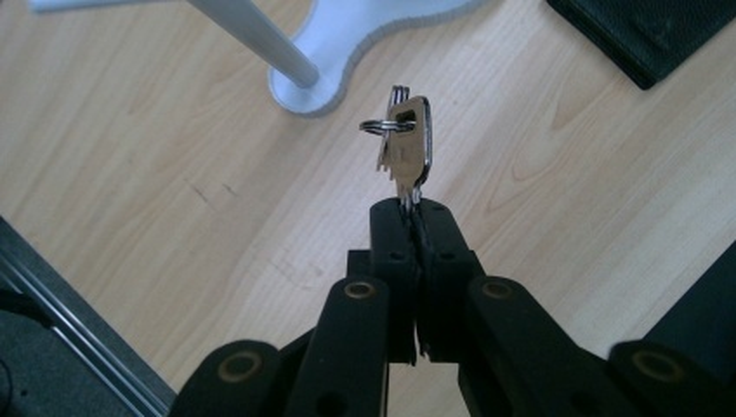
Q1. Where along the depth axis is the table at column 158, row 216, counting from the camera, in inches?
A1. The depth is 12.6in.

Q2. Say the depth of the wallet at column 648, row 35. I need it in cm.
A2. That's 23.1cm.

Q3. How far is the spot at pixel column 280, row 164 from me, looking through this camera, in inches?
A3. Estimated at 11.7in.

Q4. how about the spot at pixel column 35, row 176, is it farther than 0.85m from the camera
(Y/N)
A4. N

